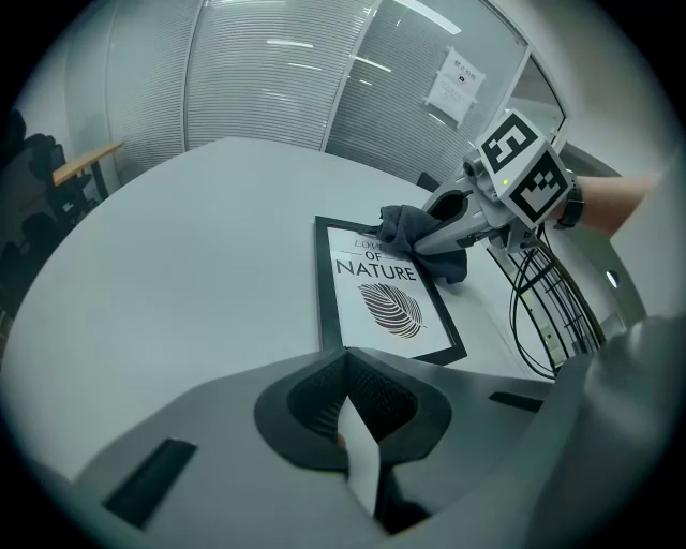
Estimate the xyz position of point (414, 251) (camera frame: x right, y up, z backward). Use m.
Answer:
(0.094, 0.028, -0.211)

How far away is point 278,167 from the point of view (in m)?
0.319

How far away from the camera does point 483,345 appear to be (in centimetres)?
16.7

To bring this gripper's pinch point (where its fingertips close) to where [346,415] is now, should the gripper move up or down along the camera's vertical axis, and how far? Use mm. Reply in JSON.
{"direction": "down", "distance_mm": 41}

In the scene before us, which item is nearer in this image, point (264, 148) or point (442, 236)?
point (442, 236)

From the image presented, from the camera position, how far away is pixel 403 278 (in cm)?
19.1

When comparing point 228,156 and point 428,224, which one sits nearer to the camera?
point 428,224

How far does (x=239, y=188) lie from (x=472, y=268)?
0.472 metres

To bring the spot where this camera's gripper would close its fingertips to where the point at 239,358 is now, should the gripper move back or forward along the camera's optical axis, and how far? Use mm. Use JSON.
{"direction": "back", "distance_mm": 20}

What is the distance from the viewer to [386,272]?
7.34 inches

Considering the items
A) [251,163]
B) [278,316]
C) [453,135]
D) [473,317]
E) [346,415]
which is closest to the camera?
[346,415]

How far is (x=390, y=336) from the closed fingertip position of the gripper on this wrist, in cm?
4.0

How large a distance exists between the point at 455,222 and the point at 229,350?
0.237 metres

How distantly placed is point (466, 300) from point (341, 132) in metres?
1.235

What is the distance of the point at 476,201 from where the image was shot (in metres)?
0.140

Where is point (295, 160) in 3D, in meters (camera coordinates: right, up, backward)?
(-0.140, 0.313, -0.391)

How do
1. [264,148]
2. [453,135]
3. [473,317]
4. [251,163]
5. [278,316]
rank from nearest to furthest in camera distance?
[278,316] < [473,317] < [251,163] < [264,148] < [453,135]

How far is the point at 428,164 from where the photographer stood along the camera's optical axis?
1098mm

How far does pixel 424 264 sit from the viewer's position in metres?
0.215

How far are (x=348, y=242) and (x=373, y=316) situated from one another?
99 millimetres

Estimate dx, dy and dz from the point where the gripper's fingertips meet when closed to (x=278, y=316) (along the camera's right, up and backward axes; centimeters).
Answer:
(-6.0, 1.9, -0.8)

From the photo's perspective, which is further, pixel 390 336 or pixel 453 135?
pixel 453 135

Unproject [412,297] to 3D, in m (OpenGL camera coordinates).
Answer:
(0.075, -0.029, -0.174)

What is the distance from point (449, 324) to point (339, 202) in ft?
0.840

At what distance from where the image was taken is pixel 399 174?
3.824 feet

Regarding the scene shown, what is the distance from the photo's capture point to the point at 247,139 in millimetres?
464

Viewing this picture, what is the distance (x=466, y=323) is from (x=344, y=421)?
194 millimetres
